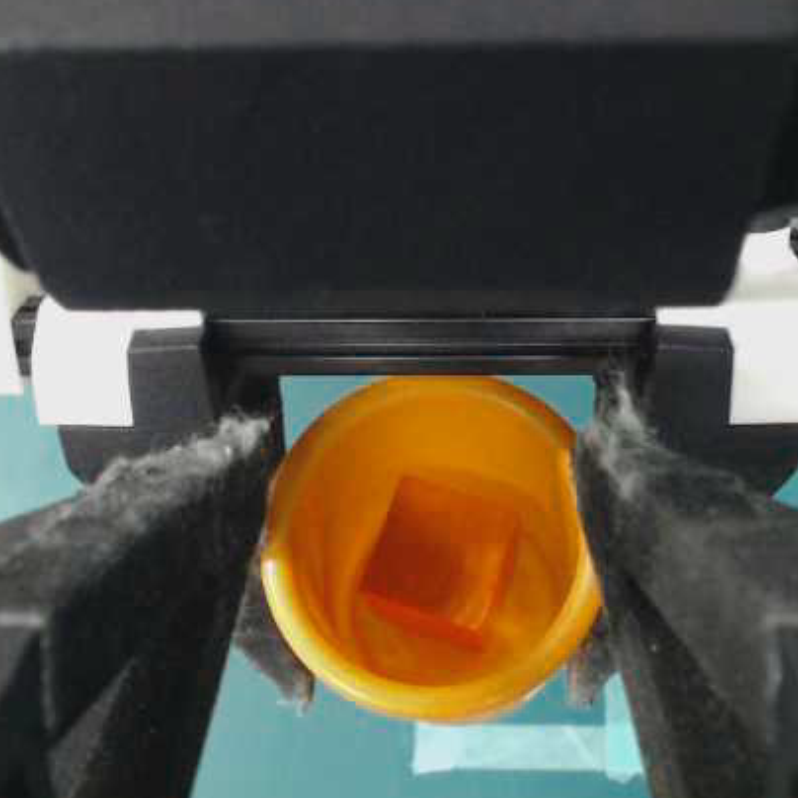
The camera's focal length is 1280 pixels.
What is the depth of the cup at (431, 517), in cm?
16.0
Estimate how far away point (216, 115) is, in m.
0.080
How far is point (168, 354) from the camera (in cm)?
15.1
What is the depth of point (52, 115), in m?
0.080
